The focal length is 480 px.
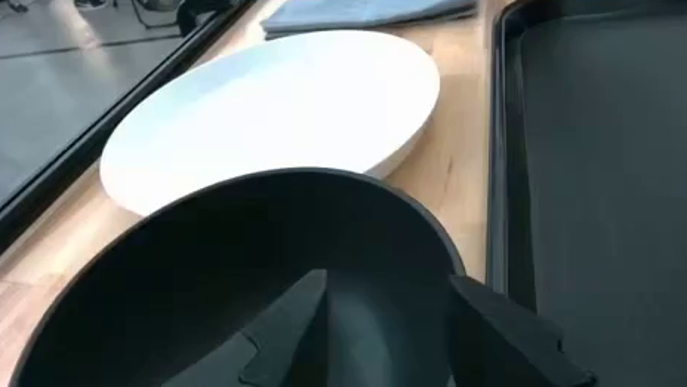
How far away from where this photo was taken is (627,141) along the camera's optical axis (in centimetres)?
27.3

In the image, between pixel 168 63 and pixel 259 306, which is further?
pixel 168 63

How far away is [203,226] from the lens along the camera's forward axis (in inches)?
9.08

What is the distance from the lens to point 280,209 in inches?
9.01

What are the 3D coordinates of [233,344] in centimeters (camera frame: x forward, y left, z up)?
(7.0, 1.6, -2.2)

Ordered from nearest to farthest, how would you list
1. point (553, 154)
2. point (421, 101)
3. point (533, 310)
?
1. point (533, 310)
2. point (553, 154)
3. point (421, 101)

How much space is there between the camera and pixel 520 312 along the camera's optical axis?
82 mm

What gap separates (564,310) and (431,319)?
6.6cm

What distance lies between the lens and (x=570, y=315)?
0.658 ft

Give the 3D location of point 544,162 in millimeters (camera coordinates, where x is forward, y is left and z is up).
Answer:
(275, -115, 18)

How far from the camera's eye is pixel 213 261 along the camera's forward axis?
23.3 centimetres

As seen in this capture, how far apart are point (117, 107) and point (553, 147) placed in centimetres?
39.7

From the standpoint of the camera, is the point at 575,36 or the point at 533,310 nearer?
the point at 533,310

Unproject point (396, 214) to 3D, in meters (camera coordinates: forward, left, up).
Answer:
(0.193, -0.021, -0.009)

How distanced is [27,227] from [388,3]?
1.363 feet

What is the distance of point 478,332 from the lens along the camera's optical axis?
81mm

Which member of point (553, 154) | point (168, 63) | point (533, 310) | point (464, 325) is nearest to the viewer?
point (464, 325)

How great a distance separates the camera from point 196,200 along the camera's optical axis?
0.23 metres

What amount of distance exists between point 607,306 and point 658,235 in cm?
5.0

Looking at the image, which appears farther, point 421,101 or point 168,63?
point 168,63

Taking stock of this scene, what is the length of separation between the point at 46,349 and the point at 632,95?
1.138 feet

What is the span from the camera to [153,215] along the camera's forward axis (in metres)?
0.22

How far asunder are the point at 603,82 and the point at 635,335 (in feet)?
0.66
